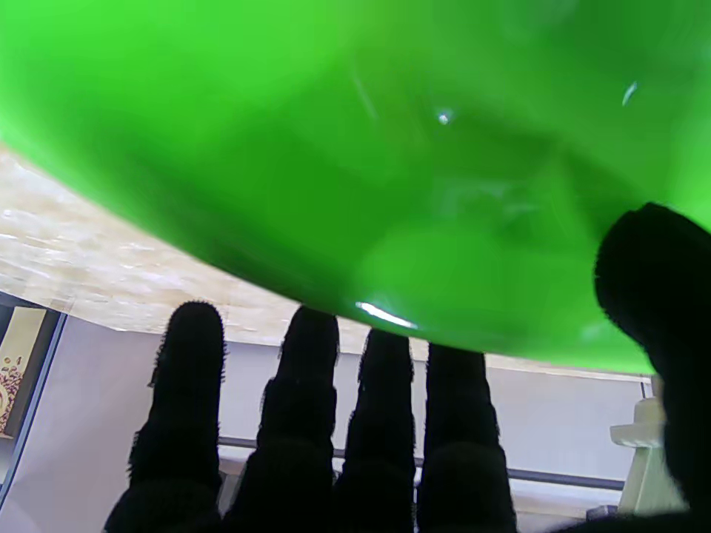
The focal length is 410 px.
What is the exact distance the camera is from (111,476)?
18.45 inches

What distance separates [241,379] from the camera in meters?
0.514

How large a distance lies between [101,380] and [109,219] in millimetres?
402

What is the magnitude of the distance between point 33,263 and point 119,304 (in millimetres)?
106

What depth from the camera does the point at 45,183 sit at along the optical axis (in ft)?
0.587

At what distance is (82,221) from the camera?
0.705ft

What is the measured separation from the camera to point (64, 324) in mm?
553

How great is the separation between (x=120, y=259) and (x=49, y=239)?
3.9cm

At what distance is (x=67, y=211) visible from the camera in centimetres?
20.4

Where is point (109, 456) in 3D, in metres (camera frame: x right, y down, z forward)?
(-0.285, 0.221, 0.478)

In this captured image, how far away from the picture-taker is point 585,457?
0.411 meters

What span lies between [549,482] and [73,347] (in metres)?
0.592

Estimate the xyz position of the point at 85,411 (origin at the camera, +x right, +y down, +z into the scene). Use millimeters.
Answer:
(-328, 177, 502)

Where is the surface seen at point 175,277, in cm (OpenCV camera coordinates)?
(-12.6, 0.7, 28.9)

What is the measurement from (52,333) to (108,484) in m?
0.216

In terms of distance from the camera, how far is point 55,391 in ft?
1.695

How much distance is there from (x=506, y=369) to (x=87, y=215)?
42.0 cm

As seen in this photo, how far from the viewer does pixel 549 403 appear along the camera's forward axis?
437mm
